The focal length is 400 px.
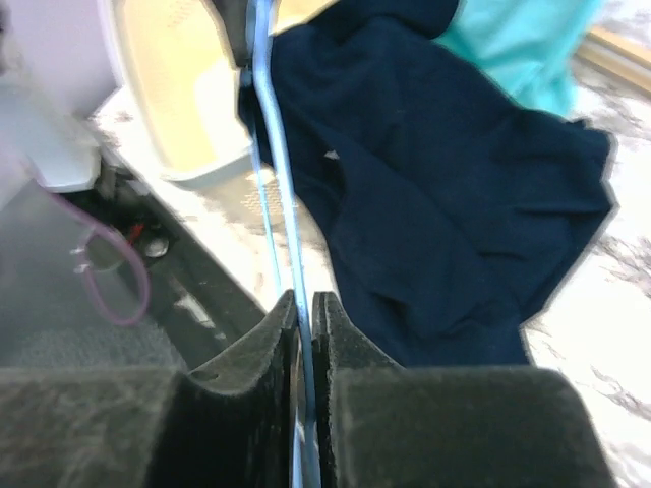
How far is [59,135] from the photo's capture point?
0.436 metres

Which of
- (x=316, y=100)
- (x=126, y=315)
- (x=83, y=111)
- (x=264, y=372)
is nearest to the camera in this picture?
(x=264, y=372)

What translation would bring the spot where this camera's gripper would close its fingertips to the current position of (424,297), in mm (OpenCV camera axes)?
(105, 34, 254)

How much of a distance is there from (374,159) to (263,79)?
25.7 cm

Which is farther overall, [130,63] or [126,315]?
[126,315]

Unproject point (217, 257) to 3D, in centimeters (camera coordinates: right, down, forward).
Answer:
(-16.0, 1.7, 58.1)

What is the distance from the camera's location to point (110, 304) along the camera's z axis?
1.982ft

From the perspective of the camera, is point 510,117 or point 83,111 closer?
point 510,117

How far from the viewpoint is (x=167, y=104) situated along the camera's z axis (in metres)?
0.522

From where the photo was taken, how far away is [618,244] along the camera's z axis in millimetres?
445

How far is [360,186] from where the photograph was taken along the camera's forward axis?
1.324 ft

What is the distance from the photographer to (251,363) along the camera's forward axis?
0.263 feet

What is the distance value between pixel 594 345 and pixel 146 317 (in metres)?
0.571

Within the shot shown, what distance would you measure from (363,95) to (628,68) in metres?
0.366

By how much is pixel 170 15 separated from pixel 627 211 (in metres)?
0.670

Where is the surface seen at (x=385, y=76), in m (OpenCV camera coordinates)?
(0.053, -0.157, 0.370)

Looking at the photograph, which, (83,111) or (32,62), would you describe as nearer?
(32,62)

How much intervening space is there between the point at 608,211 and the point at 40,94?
1.947ft

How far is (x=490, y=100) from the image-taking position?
0.433 m

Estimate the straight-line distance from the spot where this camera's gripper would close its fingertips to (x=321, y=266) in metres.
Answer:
0.384

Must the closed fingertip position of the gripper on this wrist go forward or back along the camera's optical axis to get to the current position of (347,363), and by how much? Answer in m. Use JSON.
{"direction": "back", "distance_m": 0.070}

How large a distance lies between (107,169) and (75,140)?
0.085 metres

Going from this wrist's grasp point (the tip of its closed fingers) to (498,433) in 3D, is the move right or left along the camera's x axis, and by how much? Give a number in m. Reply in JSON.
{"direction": "right", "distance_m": 0.020}

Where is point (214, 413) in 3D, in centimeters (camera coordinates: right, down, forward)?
(-1.1, 1.6, 3.7)

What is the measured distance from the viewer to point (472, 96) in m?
0.431

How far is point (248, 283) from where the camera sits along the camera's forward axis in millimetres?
556

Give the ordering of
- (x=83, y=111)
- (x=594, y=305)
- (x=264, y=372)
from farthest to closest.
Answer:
(x=83, y=111) > (x=594, y=305) > (x=264, y=372)
